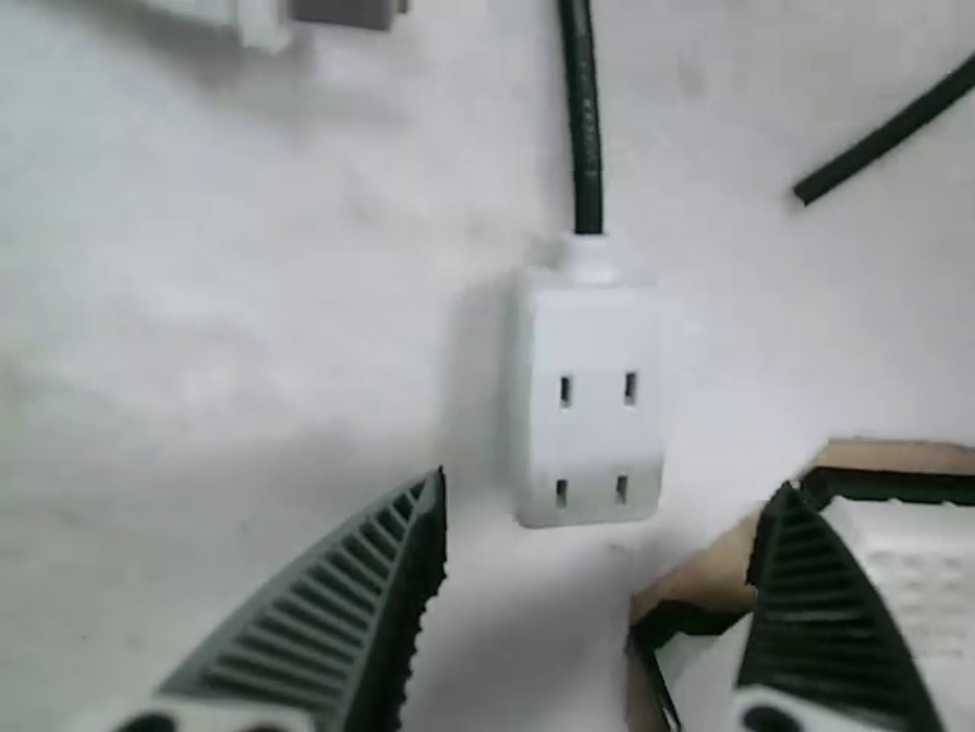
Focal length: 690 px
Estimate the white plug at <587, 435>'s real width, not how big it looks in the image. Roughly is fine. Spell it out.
Three centimetres.
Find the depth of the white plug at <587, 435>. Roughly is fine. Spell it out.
Fourteen centimetres.
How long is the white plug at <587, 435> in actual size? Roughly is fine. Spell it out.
Six centimetres.
